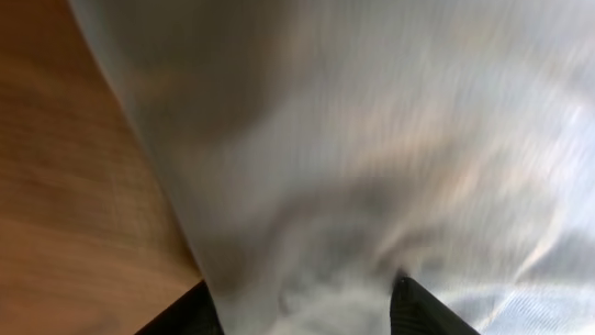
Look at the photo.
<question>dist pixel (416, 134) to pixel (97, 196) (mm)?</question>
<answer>71 mm.</answer>
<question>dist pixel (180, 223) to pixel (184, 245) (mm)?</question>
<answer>7 mm.</answer>
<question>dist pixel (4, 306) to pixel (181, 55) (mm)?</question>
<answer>83 mm.</answer>
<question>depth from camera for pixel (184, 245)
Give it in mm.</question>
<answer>88 mm.</answer>
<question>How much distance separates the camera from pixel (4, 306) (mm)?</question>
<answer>94 mm.</answer>
